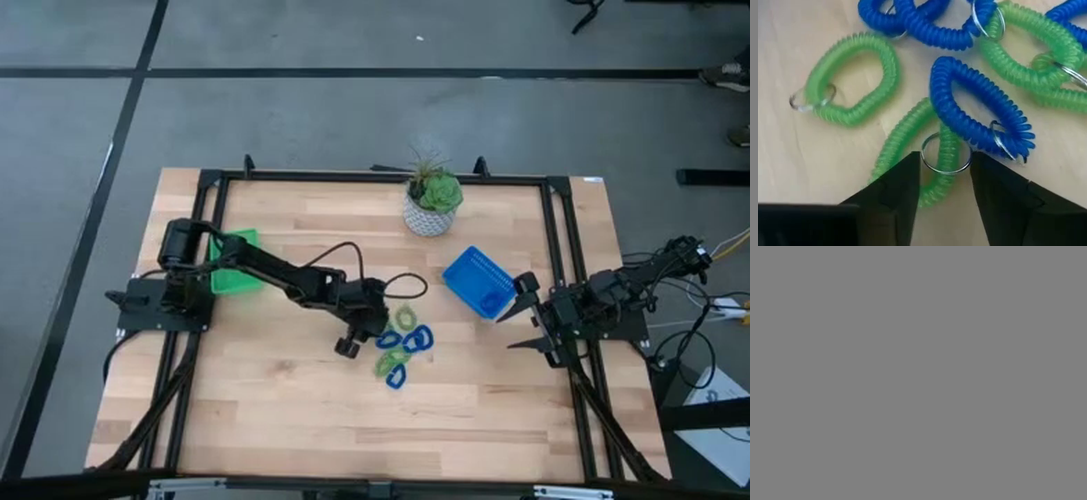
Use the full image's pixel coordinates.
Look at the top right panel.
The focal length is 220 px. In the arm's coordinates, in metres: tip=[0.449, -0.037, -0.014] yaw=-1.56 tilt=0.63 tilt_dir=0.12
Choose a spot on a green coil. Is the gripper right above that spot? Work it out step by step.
Green coil: pixel (902, 145)
Spot straight below the gripper: (944, 163)
Offset right in the image ≈ -0.017 m
Offset up in the image ≈ 0.005 m
Image right, in the arm's axes = (cos(yaw), sin(yaw)) = (cos(-1.56), sin(-1.56)) = (0.011, -1.000)
Image up, in the arm's axes = (-sin(yaw), cos(yaw)) = (1.000, 0.011)
Move = offset right × image right + offset up × image up = -0.017 × (0.011, -1.000) + 0.005 × (1.000, 0.011) = (0.005, 0.017) m
New position = tip + move = (0.449, -0.037) + (0.005, 0.017) = (0.454, -0.020) m
Length of the move = √(0.005² + 0.017²) = 0.018 m
Lined up (within 0.02 m)? 0.018 < 0.02, so yes
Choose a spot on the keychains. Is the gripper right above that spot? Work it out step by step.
Keychains: pixel (977, 74)
Spot straight below the gripper: (944, 163)
Offset right in the image ≈ 0.014 m
Offset up in the image ≈ 0.032 m
Image right, in the arm's axes = (cos(yaw), sin(yaw)) = (cos(-1.56), sin(-1.56)) = (0.011, -1.000)
Image up, in the arm's axes = (-sin(yaw), cos(yaw)) = (1.000, 0.011)
Move = offset right × image right + offset up × image up = 0.014 × (0.011, -1.000) + 0.032 × (1.000, 0.011) = (0.032, -0.014) m
New position = tip + move = (0.449, -0.037) + (0.032, -0.014) = (0.481, -0.051) m
Length of the move = √(0.032² + (-0.014)²) = 0.035 m
Lined up (within 0.02 m)? 0.035 ≥ 0.02, so no
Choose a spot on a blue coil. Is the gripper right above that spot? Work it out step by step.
Blue coil: pixel (977, 109)
Spot straight below the gripper: (944, 163)
Offset right in the image ≈ 0.015 m
Offset up in the image ≈ 0.020 m
Image right, in the arm's axes = (cos(yaw), sin(yaw)) = (cos(-1.56), sin(-1.56)) = (0.011, -1.000)
Image up, in the arm's axes = (-sin(yaw), cos(yaw)) = (1.000, 0.011)
Move = offset right × image right + offset up × image up = 0.015 × (0.011, -1.000) + 0.020 × (1.000, 0.011) = (0.020, -0.015) m
New position = tip + move = (0.449, -0.037) + (0.020, -0.015) = (0.469, -0.052) m
Length of the move = √(0.020² + (-0.015)²) = 0.025 m
Lined up (within 0.02 m)? 0.025 ≥ 0.02, so no
